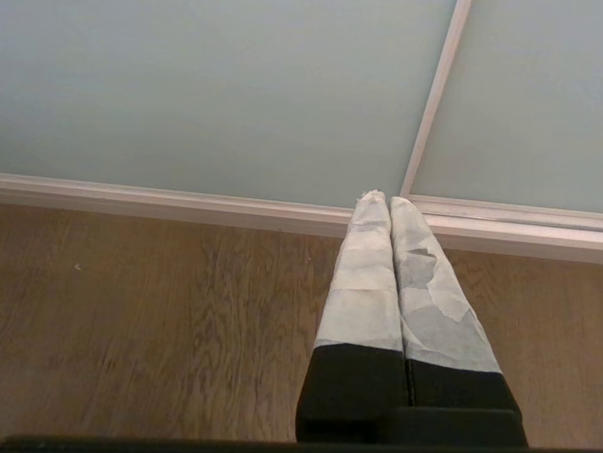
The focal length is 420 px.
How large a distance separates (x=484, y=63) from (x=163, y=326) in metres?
0.610

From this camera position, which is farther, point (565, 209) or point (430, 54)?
point (565, 209)

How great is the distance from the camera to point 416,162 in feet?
1.918

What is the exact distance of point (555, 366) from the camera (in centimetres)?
64.0

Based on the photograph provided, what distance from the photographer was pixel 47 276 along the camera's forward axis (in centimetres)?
75.9

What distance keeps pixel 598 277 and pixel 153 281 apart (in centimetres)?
79.7

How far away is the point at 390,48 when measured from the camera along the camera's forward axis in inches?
16.26

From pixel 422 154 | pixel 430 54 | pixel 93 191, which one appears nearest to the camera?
pixel 430 54

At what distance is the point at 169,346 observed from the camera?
0.692 meters

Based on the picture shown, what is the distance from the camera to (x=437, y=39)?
39.9 cm

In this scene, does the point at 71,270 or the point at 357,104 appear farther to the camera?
the point at 71,270

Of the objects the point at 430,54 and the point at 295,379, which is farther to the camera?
the point at 295,379

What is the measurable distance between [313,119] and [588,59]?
308 mm

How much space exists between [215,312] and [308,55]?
451 mm

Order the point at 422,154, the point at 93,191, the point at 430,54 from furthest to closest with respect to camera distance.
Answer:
the point at 93,191
the point at 422,154
the point at 430,54

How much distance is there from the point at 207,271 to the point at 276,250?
0.124 m

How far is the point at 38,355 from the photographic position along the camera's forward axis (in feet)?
2.298

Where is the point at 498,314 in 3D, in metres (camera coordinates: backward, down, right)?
(-0.683, 0.152, 0.341)

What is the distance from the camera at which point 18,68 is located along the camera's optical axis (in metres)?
0.521

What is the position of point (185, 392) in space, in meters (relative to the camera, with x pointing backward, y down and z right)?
(-0.661, 0.255, -0.178)

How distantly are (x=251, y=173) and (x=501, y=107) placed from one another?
36.9cm

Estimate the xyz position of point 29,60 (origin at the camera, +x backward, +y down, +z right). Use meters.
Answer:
(-0.506, -0.188, -0.306)

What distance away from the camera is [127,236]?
0.785m
